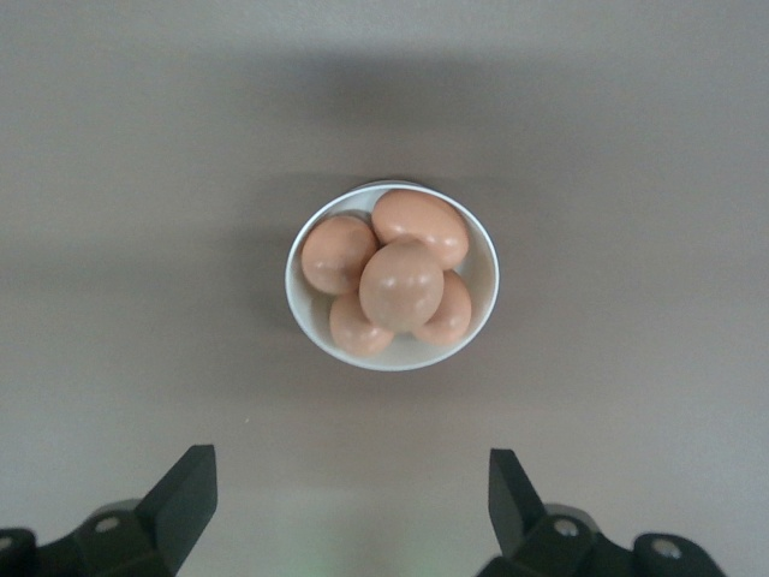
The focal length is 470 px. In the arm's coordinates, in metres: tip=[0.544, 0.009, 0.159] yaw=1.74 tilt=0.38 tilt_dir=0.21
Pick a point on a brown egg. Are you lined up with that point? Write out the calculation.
Brown egg: pixel (423, 216)
Spot straight below the gripper: (362, 315)
Error right in the picture: about 0.033 m
Error up in the picture: about 0.046 m
Picture right, in the arm's axes = (cos(yaw), sin(yaw)) = (cos(1.74), sin(1.74)) = (-0.168, 0.986)
Picture up, in the arm's axes = (-sin(yaw), cos(yaw)) = (-0.986, -0.168)
Move = error right * picture right + error up * picture up = 0.033 * (-0.168, 0.986) + 0.046 * (-0.986, -0.168) = (-0.051, 0.025) m
Goal = tip + move = (0.544, 0.009) + (-0.051, 0.025) = (0.493, 0.034) m
Length of the move = sqrt((-0.051)^2 + 0.025^2) = 0.057 m
Lined up (within 0.02 m)? 0.057 >= 0.02, so no
